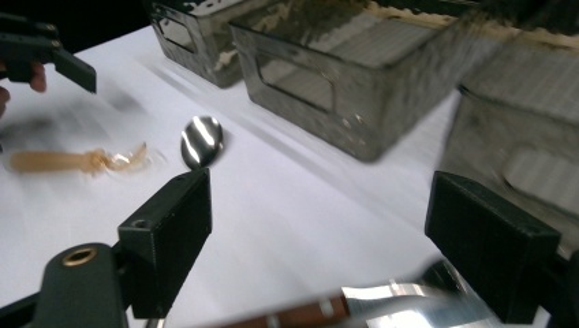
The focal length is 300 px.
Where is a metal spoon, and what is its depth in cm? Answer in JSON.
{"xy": [201, 141], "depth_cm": 24.2}
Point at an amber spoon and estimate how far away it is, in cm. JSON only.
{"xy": [75, 161], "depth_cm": 24.9}
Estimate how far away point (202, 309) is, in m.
0.16
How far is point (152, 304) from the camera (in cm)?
6.4
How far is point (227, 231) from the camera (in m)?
0.19
